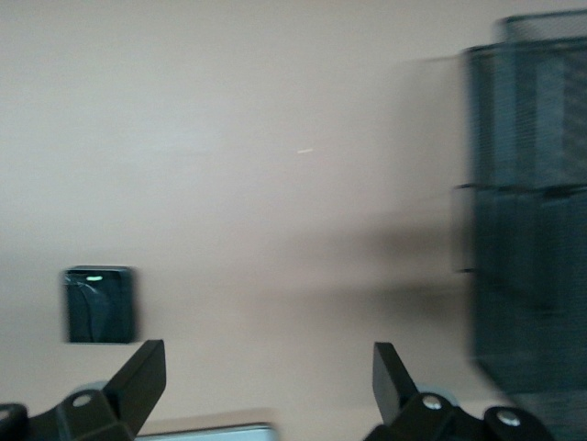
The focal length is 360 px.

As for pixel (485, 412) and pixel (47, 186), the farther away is pixel (47, 186).
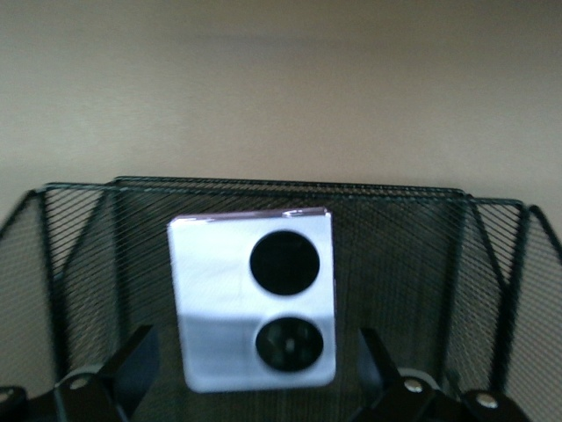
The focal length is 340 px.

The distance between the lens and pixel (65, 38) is 22.2 cm.
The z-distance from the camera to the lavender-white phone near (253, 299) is 15.7 cm.
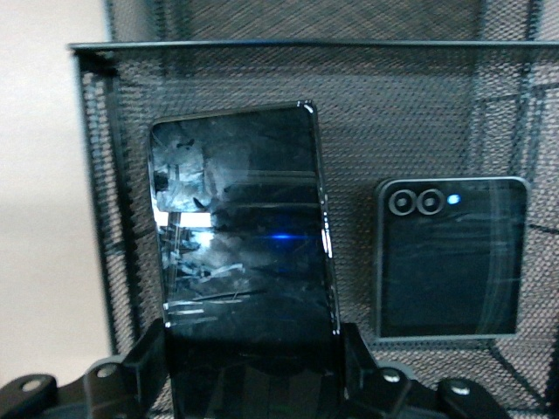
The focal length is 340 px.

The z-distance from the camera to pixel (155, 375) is 13.2 cm.
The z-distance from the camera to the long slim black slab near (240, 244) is 13.7 cm.
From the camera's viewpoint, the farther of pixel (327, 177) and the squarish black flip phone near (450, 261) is pixel (327, 177).
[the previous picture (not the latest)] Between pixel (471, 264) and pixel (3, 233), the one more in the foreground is pixel (3, 233).
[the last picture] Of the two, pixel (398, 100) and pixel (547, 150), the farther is pixel (398, 100).
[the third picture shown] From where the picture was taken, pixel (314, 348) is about 13.7 cm away.
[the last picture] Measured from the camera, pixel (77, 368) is 33.1 cm away.
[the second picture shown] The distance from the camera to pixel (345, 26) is 22.0 cm.
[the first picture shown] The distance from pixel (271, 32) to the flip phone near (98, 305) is 33.8 cm.
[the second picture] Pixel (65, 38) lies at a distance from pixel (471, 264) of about 30.9 cm.
